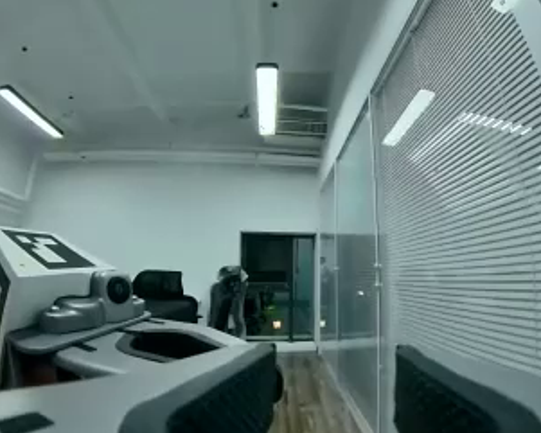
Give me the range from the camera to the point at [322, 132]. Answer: 152.3 inches.
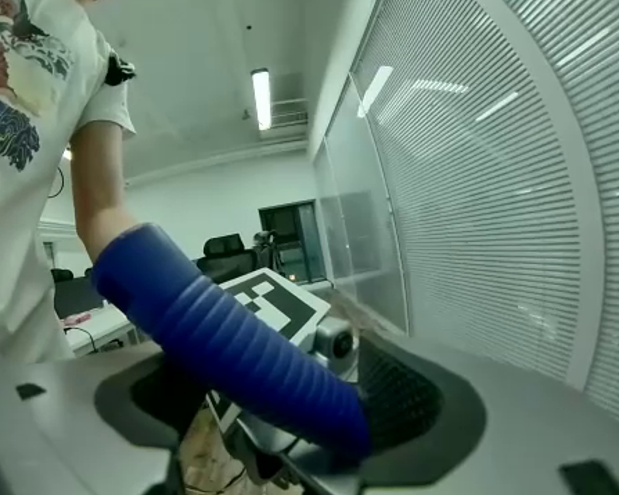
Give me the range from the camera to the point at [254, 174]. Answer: 158.8 inches.
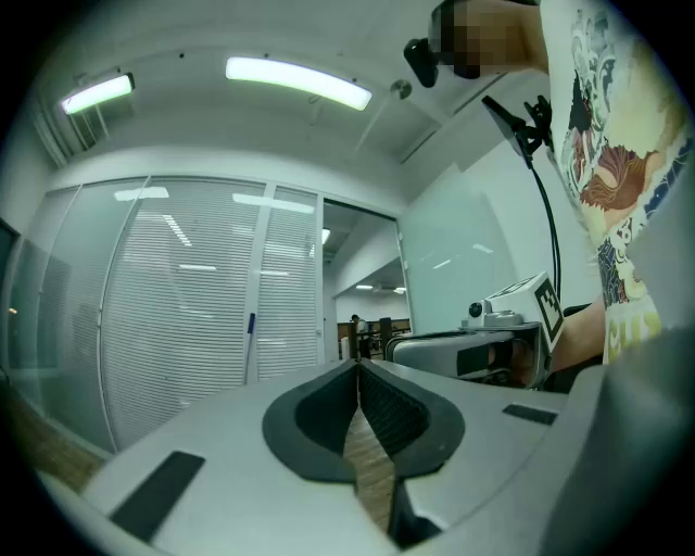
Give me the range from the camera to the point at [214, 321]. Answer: 33.7 inches.
